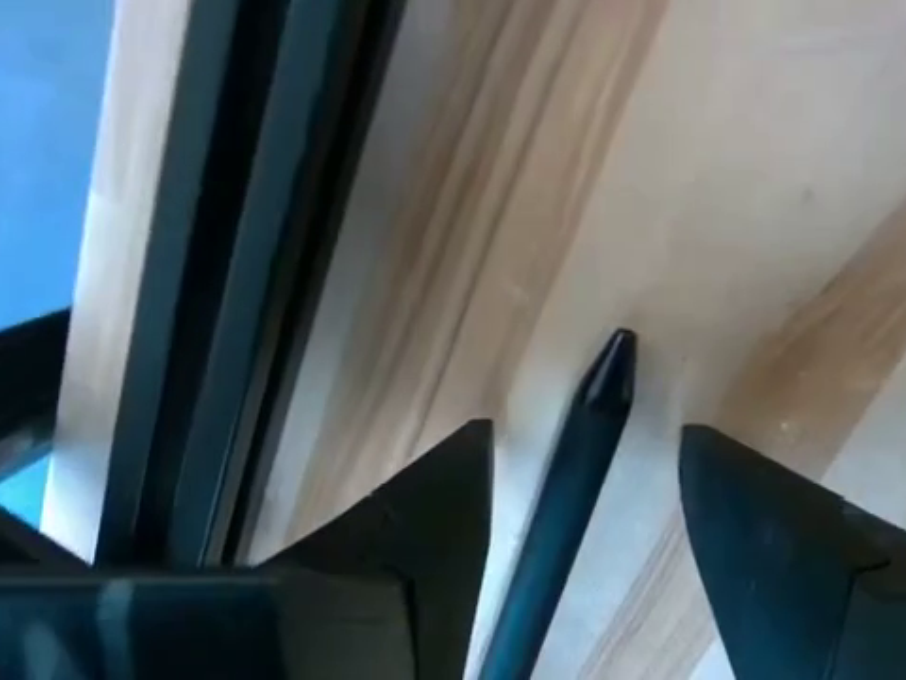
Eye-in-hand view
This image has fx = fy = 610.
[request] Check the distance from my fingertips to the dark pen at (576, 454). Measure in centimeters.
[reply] Roughly 0.4 cm.
